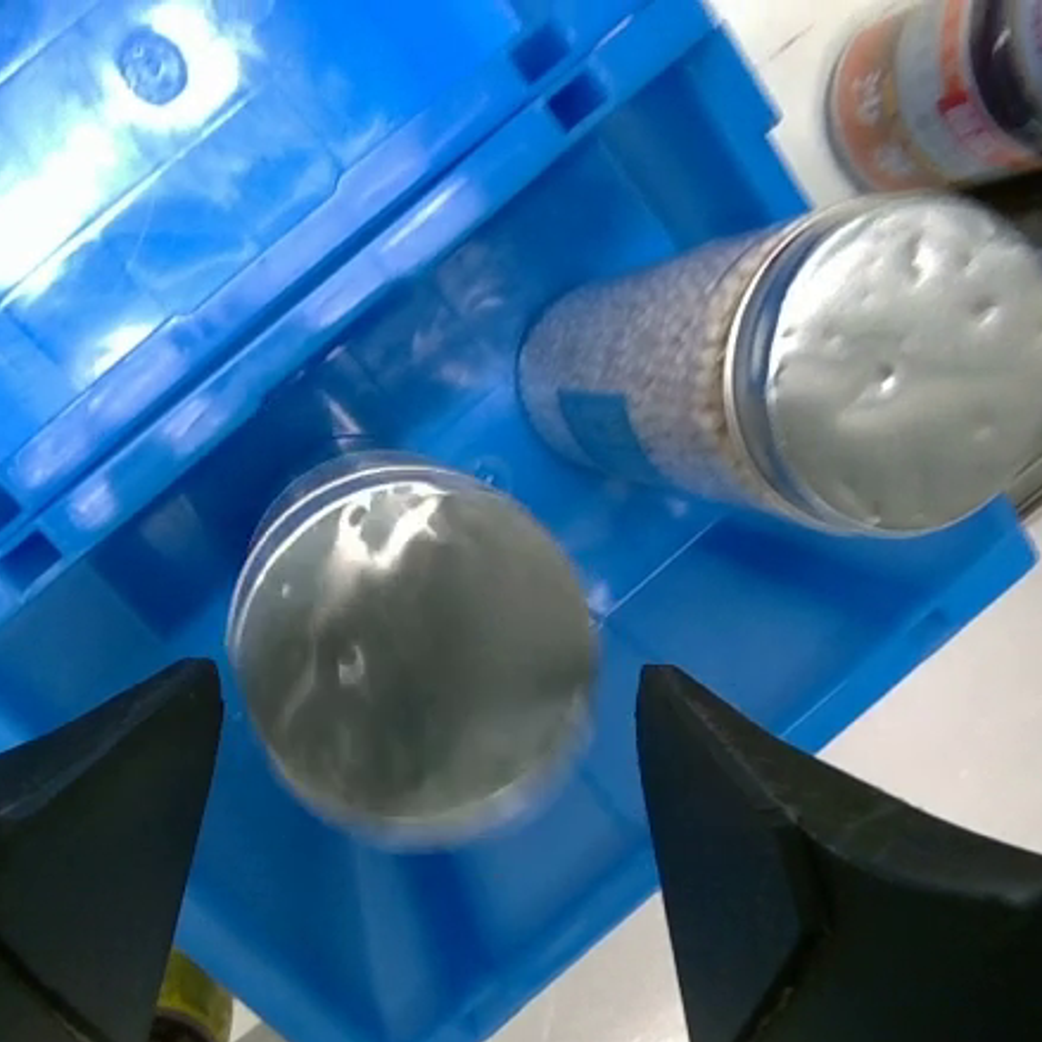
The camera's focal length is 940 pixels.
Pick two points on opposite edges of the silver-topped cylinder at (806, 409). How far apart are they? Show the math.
Actual size ≈ 5.6 cm
Opposite edges: (754, 236), (842, 529)
Size in the image = √((842 - 754)² + (529 - 236)²) = 306 px
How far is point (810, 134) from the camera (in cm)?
29.9
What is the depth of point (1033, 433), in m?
0.163
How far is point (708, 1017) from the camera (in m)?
0.106
